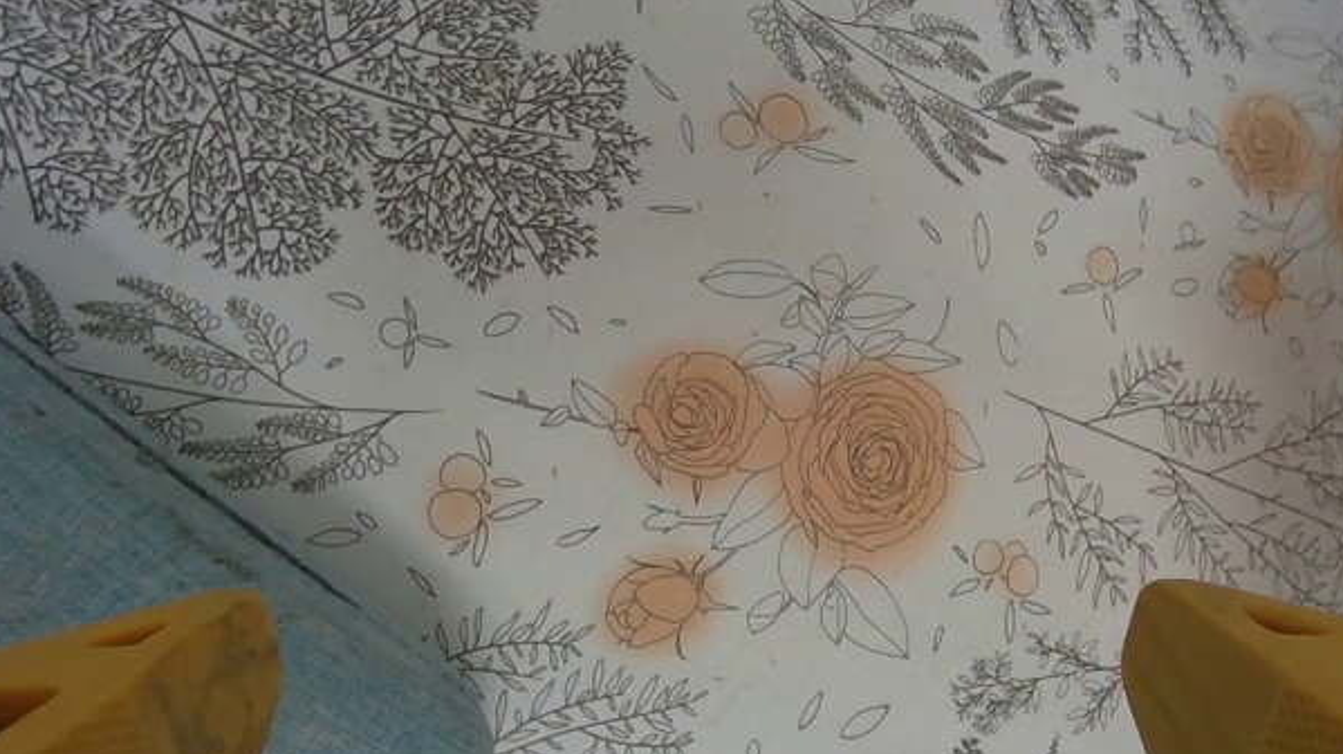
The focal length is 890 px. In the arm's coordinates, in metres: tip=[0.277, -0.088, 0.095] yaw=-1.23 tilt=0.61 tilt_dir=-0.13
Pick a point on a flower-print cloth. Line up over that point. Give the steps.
Flower-print cloth: at (752, 234)
Where the gripper would land: (569, 515)
Offset right in the picture ≈ 0.040 m
Offset up in the picture ≈ 0.058 m
Picture right, in the arm's axes = (cos(yaw), sin(yaw)) = (cos(-1.23), sin(-1.23)) = (0.334, -0.942)
Picture up, in the arm's axes = (-sin(yaw), cos(yaw)) = (0.942, 0.334)
Move = offset right * picture right + offset up * picture up = 0.040 * (0.334, -0.942) + 0.058 * (0.942, 0.334) = (0.068, -0.018) m
New position = tip + move = (0.277, -0.088) + (0.068, -0.018) = (0.345, -0.106) m
Length of the move = sqrt(0.068^2 + (-0.018)^2) = 0.070 m
Already lined up (within 0.02 m)? 0.070 >= 0.02, so no
